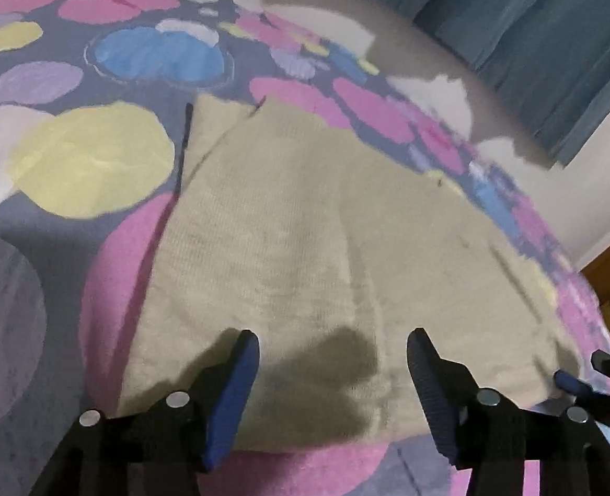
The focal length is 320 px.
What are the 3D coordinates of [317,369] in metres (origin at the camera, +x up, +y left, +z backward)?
(-0.051, -0.004, -0.128)

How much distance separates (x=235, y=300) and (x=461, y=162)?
53.9 cm

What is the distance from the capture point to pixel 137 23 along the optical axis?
10.34 inches

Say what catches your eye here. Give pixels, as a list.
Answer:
- beige knitted garment (320,240)

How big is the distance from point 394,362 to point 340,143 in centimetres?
21.8

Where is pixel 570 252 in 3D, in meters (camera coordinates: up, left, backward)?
(-0.016, -1.630, -1.494)

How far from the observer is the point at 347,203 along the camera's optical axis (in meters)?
0.238

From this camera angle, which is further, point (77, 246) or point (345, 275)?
point (345, 275)

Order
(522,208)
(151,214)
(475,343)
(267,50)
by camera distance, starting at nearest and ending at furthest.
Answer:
(151,214)
(475,343)
(267,50)
(522,208)

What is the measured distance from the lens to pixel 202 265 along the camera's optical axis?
0.452 feet

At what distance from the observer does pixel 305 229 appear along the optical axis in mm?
187

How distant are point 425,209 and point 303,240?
18.3 cm

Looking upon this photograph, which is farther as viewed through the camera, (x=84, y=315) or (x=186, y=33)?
(x=186, y=33)

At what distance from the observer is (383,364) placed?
0.477 ft

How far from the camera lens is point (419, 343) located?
10.7 cm

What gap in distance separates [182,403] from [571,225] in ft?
6.113

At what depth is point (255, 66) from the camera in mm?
326

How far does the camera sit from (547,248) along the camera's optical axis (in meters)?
0.587
